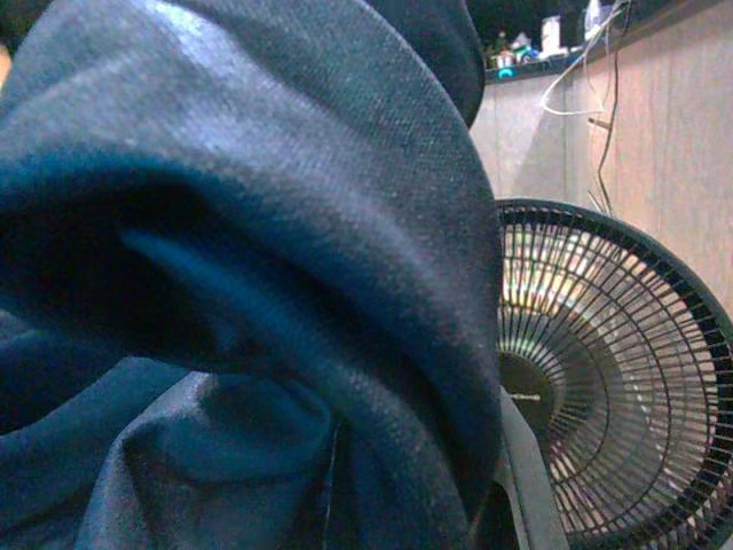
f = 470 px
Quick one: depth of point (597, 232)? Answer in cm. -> 36.8 centimetres from the camera.
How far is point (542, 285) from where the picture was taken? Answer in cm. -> Its depth is about 39.7 centimetres.
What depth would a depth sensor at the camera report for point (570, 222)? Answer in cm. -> Roughly 37.7 centimetres.
